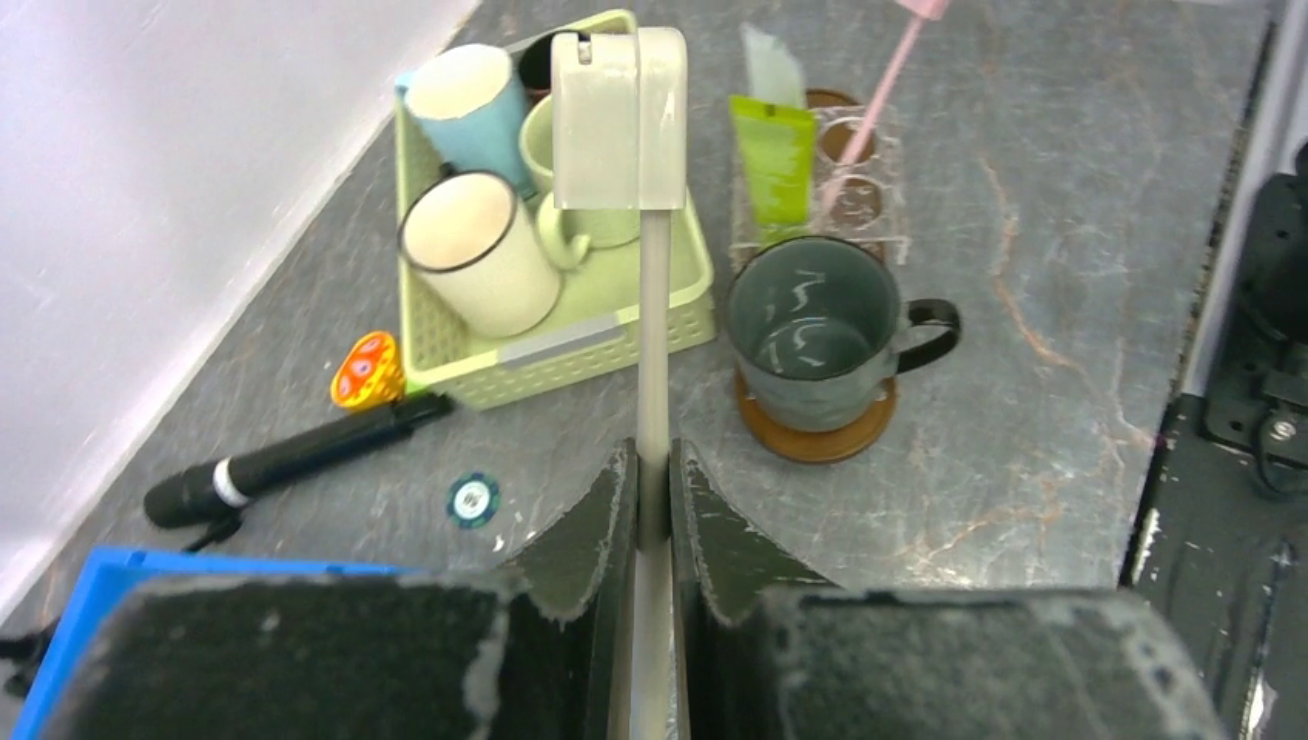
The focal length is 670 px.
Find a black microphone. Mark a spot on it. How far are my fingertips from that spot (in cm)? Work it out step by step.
Where the fingertips would meet: pixel (655, 456), depth ≈ 14.9 cm
Black microphone: pixel (202, 494), depth ≈ 48.4 cm
Ahead = object depth - fingertip depth = 48.4 - 14.9 = 33.5 cm
Right of the fingertips ≈ -33.6 cm
Down from the fingertips ≈ 7.1 cm
Straight-line distance = √(ahead² + right² + down²) = √(33.5² + (-33.6)² + 7.1²) = 48.0 cm
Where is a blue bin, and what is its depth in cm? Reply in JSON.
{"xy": [121, 566], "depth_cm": 38.5}
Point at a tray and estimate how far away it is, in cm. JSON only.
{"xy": [492, 370], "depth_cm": 42.7}
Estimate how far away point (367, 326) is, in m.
0.56
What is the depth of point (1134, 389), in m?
0.41
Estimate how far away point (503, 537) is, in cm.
45.7
